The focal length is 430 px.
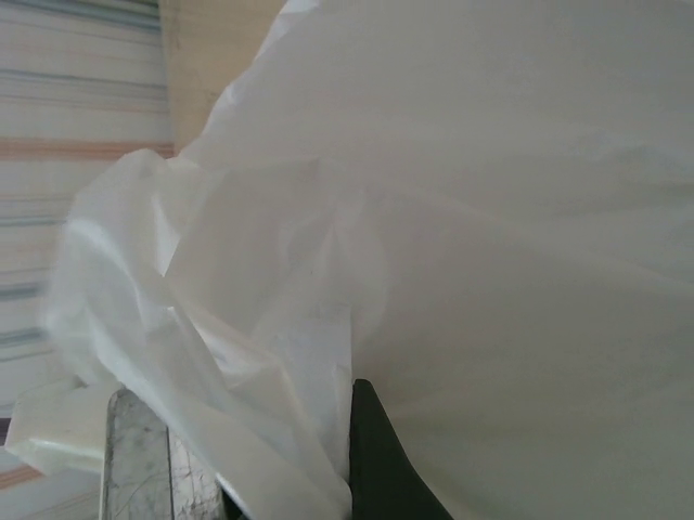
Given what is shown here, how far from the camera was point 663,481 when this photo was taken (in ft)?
0.560

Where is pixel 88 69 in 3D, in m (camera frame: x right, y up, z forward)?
(-0.423, 0.310, 0.699)

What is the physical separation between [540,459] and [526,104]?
16.8 cm

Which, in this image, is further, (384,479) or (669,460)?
(669,460)

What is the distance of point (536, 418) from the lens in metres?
0.202

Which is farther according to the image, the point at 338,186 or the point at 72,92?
the point at 72,92

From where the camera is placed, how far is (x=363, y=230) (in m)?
0.235

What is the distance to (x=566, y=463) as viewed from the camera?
0.633ft

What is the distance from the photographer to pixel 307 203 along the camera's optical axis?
0.810 ft

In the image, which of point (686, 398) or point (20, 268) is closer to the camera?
point (686, 398)

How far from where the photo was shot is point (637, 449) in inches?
7.03

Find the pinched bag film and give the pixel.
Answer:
[325, 358]

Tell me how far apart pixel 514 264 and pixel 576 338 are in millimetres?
42

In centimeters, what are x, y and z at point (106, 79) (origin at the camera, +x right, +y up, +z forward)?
(-40.2, 30.1, 71.6)

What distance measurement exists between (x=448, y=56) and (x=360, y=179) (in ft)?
0.257

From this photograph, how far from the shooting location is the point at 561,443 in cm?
19.6

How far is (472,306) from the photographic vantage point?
21.2cm

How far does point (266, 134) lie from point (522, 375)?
7.85 inches
